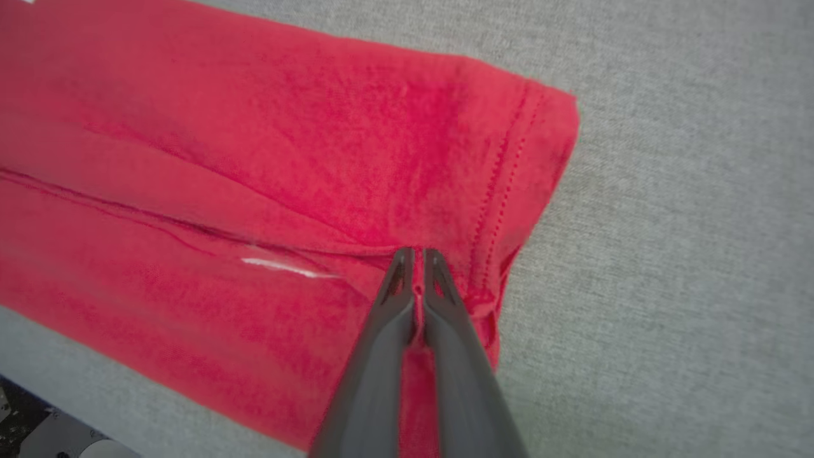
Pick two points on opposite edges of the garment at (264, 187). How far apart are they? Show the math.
Physical size ≈ 14.4 cm
Edge pixels: (220, 411), (296, 28)
Size in pixels = √((296 - 220)² + (411 - 28)²) = 390 px
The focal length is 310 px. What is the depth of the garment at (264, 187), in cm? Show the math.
Depth = focal length × physical size / size in pixels = 310 × 14.4 / 390 = 11.4 cm
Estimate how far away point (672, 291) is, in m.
0.102
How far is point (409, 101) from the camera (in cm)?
10.8
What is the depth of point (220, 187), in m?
0.114
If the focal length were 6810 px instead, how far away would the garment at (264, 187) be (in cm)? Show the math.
Depth = focal length × physical size / size in pixels = 6810 × 14.4 / 390 = 251.4 cm
